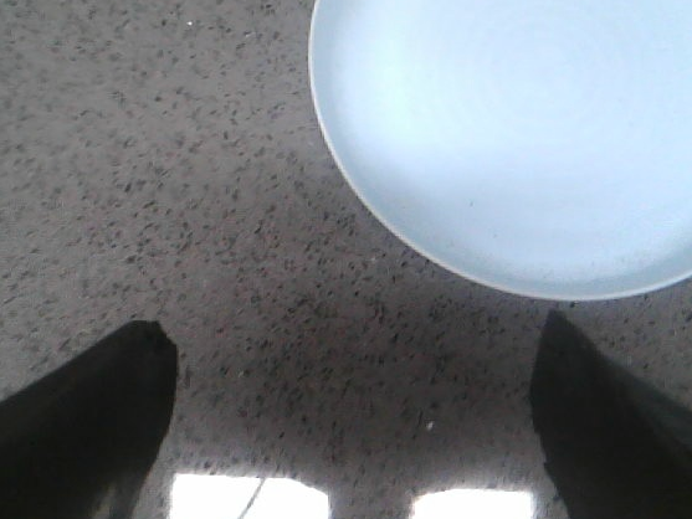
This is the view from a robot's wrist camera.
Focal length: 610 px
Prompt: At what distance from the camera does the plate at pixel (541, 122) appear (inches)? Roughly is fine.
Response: 9 in

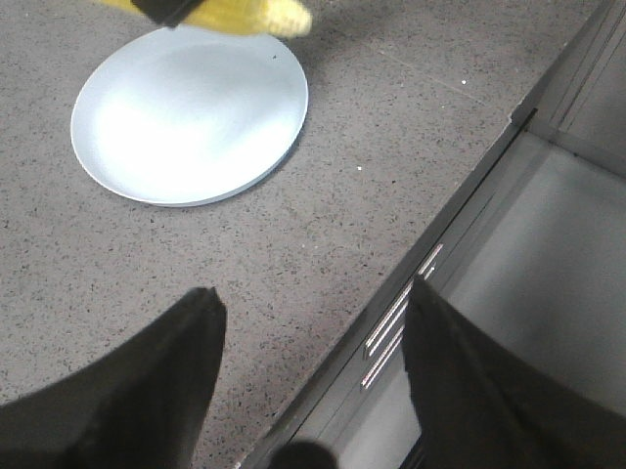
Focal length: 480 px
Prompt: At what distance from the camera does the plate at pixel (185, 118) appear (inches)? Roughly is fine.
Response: 15 in

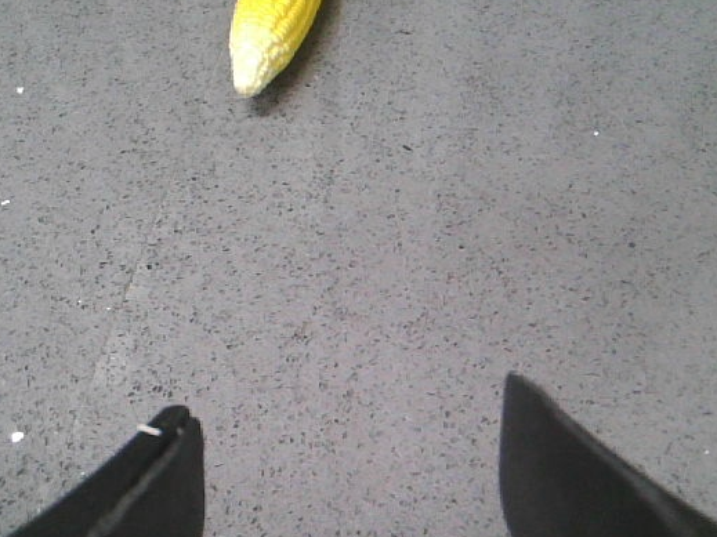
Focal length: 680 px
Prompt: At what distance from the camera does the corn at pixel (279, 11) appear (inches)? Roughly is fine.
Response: 15 in

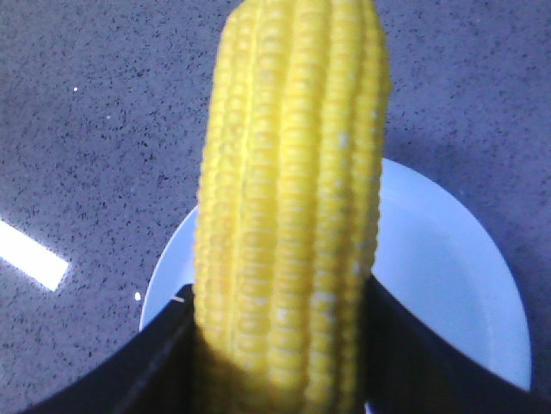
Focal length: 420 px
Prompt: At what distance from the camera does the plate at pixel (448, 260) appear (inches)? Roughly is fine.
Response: 8 in

